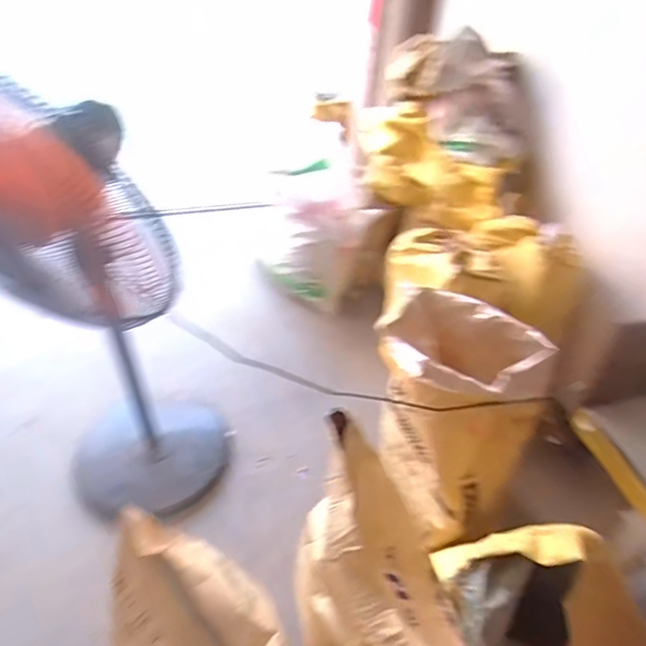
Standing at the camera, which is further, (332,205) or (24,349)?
(332,205)

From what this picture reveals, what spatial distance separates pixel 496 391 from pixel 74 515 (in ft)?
3.918

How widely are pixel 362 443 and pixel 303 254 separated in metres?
1.272

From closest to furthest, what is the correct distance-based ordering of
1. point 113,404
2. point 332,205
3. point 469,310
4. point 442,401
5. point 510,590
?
point 510,590 < point 442,401 < point 469,310 < point 113,404 < point 332,205

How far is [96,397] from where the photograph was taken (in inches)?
63.74

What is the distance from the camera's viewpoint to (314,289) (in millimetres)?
2098

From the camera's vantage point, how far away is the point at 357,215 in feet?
6.568

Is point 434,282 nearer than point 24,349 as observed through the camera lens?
Yes

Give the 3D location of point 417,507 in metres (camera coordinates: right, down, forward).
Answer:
(0.249, 0.485, 1.334)

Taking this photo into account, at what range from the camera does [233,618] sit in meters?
0.725

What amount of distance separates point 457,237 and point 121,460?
1.224 metres

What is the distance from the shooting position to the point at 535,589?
2.603 feet

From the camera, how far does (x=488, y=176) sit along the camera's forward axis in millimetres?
1711

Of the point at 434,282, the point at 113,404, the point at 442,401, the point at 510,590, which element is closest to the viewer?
the point at 510,590

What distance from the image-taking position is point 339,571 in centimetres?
72.2

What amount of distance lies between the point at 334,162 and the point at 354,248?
0.341 meters

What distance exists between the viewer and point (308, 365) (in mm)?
2169

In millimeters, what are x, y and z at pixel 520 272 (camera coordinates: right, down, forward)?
(614, -158, 1579)

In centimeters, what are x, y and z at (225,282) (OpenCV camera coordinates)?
(-39.7, -16.6, 207.5)

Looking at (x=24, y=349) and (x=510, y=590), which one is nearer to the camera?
(x=510, y=590)

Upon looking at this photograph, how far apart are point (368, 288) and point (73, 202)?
1430 mm

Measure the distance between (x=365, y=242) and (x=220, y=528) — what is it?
3.834 ft

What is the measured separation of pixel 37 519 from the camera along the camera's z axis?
142.9cm
